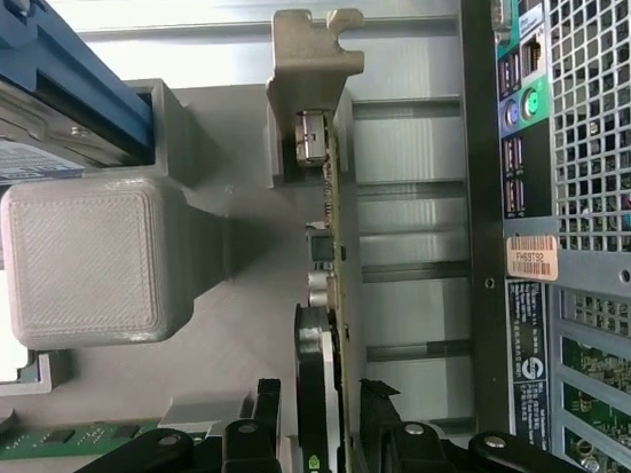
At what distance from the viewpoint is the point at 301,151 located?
0.144 metres

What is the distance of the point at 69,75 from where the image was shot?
0.361 feet

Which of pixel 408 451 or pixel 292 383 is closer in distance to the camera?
pixel 408 451

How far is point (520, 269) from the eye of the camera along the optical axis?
195 mm

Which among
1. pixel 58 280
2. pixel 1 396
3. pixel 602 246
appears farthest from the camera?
pixel 1 396

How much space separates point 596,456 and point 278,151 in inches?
7.93

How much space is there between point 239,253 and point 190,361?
57mm

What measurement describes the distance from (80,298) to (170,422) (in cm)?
13.9

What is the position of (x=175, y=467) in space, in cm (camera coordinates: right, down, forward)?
(-2.9, 4.7, 8.9)

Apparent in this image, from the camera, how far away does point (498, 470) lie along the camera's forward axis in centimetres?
9.1

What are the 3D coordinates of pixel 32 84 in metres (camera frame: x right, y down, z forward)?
(-0.061, -0.033, 0.095)

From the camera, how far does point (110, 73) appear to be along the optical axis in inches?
5.38

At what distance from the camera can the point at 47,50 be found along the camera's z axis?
99 mm

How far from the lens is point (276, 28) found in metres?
0.094

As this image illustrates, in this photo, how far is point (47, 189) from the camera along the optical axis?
7.4 centimetres

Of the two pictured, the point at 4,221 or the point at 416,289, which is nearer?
the point at 4,221

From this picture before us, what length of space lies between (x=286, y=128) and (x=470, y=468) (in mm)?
112
